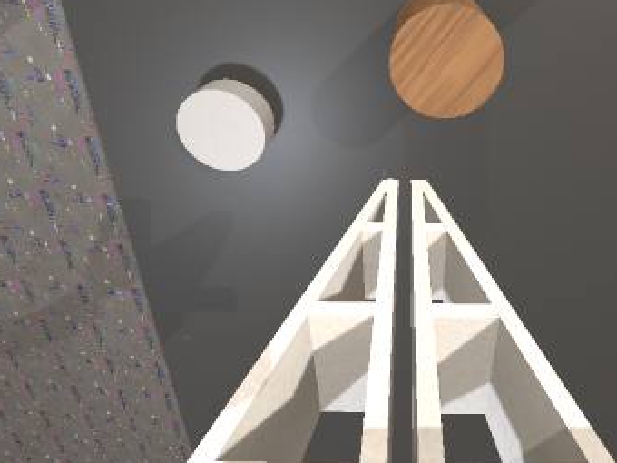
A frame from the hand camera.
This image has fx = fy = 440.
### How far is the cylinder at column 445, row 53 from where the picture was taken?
About 168 millimetres.

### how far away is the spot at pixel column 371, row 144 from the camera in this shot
About 285 millimetres.

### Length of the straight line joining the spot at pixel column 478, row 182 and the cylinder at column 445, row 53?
About 136 millimetres.

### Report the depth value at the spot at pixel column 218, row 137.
About 283 millimetres.

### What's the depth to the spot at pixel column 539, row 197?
About 279 millimetres.

